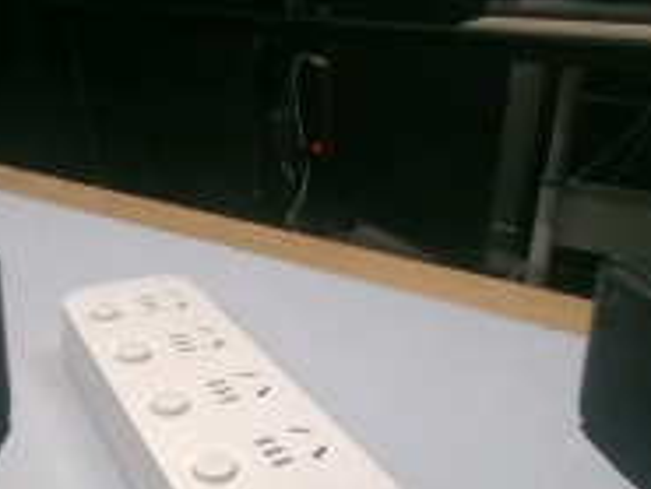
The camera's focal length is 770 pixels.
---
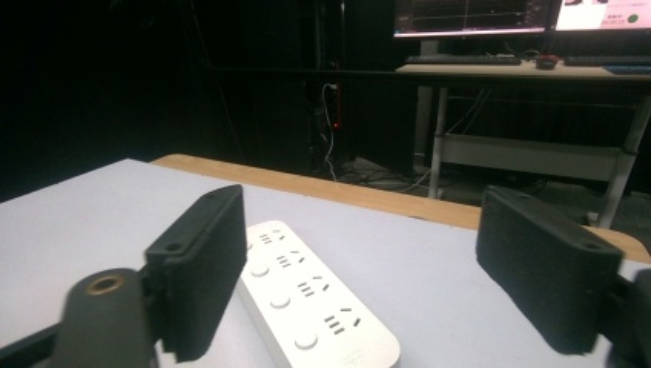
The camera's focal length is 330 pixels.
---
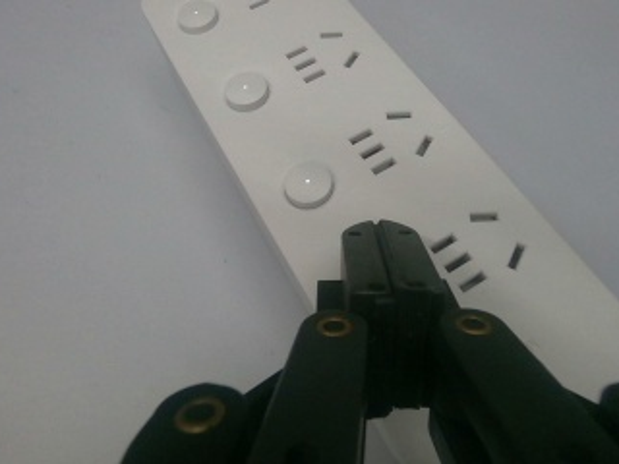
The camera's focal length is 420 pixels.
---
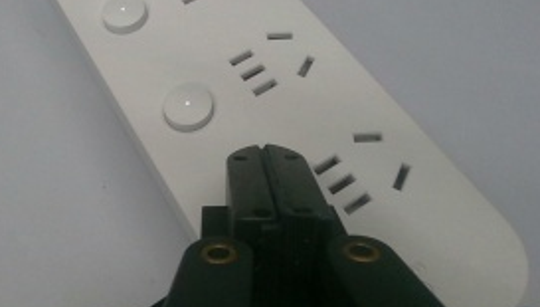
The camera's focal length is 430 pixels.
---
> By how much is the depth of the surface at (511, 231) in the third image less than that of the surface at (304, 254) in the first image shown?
44.6 cm.
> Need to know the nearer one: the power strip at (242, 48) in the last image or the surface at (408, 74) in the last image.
The power strip at (242, 48) in the last image.
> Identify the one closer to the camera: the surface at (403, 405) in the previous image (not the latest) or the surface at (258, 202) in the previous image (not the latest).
The surface at (403, 405) in the previous image (not the latest).
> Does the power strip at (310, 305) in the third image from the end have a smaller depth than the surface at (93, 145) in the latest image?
Nope.
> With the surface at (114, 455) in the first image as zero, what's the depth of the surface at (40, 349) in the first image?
Approximately 7.1 cm.
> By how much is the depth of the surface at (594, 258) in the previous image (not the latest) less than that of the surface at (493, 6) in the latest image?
4.9 cm.
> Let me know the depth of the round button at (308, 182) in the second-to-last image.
Approximately 12.5 cm.
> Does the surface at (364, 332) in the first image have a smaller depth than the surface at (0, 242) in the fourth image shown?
Nope.
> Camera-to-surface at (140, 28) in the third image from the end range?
Approximately 109.0 cm.
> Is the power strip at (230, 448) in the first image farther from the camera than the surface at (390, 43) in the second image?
Nope.
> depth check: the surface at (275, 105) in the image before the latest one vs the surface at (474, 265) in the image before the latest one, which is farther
The surface at (275, 105) in the image before the latest one.
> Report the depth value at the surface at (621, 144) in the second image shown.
Approximately 165.6 cm.
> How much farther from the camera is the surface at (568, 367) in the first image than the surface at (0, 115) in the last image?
25.1 cm.
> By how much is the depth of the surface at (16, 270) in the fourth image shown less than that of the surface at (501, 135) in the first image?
198.8 cm.
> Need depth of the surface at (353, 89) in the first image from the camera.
Approximately 226.5 cm.
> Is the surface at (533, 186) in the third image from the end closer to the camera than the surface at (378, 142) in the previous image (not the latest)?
Nope.
